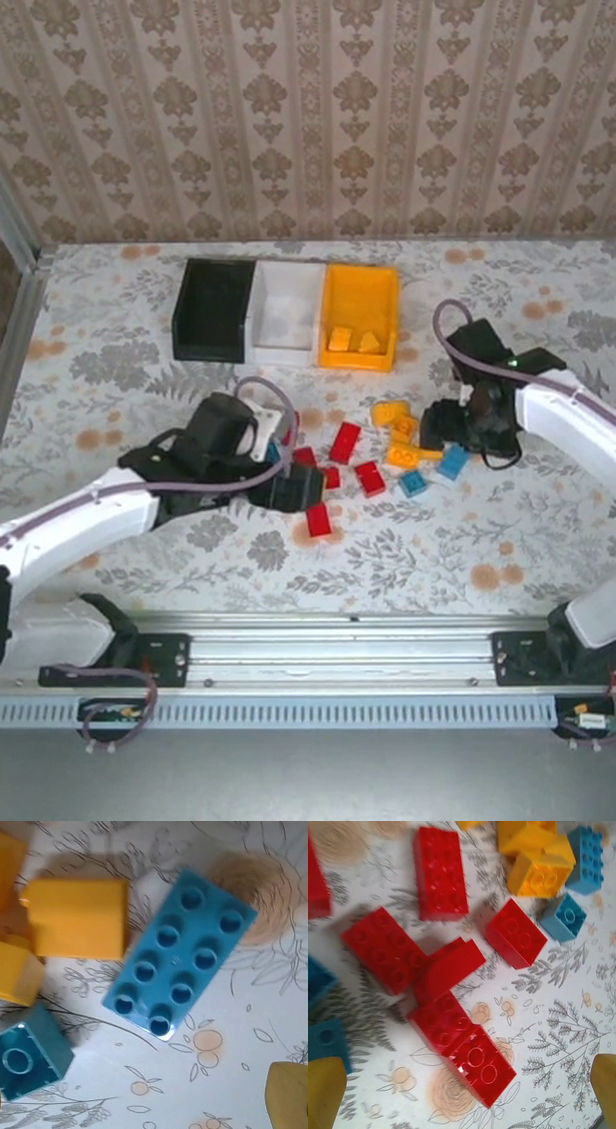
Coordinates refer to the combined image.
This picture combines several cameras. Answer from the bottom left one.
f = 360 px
(1) Determine the lateral and vertical displacement of the end effector required to align it with the long blue brick at <181, 965> in the end effector's frame. A rough figure will do.
Solution: 19 millimetres right; 6 millimetres up
(2) Tell the distance of the fingers tips to the small blue brick at <21, 1062>. A rough figure will do.
Solution: 84 millimetres
(3) Is the gripper going to be short of the long blue brick at <181, 965> even after moving 30 millimetres in the direction it points?
Solution: yep
